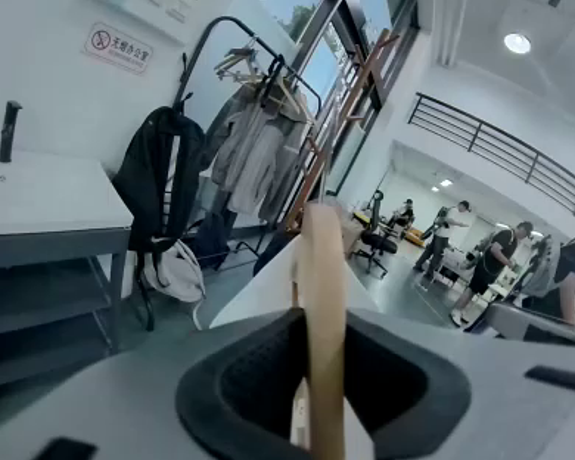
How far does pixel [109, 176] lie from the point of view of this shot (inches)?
Roughly 30.0 inches from the viewpoint.
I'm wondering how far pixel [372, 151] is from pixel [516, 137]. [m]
Looks like 3.538 meters.
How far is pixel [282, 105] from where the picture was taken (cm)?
Pixel [282, 105] sits about 112.2 centimeters away.
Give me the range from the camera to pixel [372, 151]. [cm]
I'd estimate 378.8 centimeters.
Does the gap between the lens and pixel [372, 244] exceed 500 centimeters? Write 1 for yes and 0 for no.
0
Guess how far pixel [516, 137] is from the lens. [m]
Estimated at 3.119 meters.
